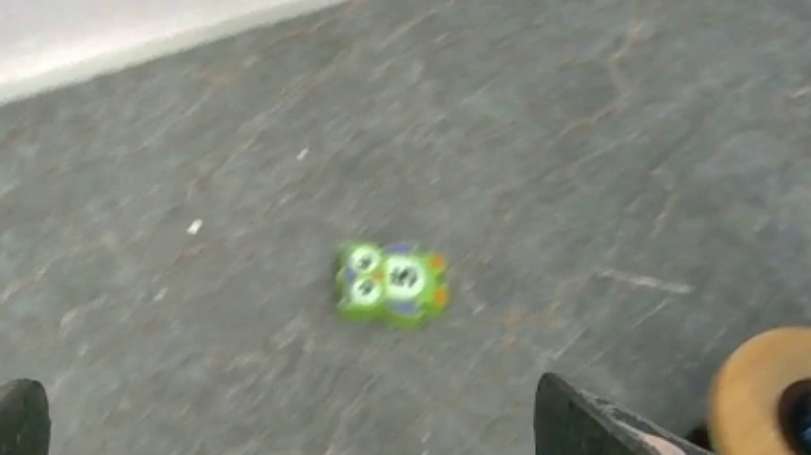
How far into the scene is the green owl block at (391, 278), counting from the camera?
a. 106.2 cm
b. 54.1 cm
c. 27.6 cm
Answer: b.
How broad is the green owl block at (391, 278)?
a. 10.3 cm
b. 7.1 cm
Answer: b.
